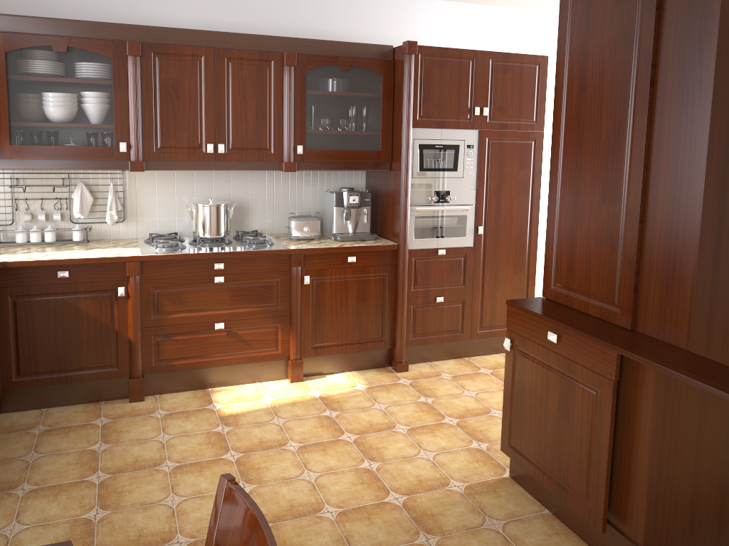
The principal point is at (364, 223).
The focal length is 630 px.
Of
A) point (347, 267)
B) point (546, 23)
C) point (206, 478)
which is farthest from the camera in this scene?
point (546, 23)

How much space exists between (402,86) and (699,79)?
2024mm

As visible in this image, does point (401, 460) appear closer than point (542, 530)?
No

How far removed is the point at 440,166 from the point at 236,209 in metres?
1.35

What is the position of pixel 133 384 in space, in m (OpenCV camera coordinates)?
(-1.25, 0.88, 3.41)

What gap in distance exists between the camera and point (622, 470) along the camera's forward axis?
2135mm

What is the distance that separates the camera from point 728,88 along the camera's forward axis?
1.94 m

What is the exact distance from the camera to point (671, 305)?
2079mm

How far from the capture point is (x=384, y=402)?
3499 mm

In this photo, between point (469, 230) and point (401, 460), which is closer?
point (401, 460)

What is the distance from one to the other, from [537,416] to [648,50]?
4.62 feet

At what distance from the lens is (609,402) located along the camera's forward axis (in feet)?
6.87

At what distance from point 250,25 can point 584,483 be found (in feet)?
10.5

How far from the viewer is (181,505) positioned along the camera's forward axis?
8.14 feet

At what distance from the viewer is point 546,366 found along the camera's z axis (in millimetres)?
2411

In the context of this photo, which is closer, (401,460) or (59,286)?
(401,460)

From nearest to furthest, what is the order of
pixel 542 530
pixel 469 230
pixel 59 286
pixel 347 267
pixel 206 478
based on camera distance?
1. pixel 542 530
2. pixel 206 478
3. pixel 59 286
4. pixel 347 267
5. pixel 469 230

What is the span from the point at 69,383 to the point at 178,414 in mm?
613

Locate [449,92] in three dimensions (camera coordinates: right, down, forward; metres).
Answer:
(0.53, -0.82, 3.93)

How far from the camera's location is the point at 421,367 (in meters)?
4.05

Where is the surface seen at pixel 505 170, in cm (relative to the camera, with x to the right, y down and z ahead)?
(93, -35, 415)

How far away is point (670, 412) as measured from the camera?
2.03 metres

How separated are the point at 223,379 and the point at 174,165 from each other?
1270 millimetres
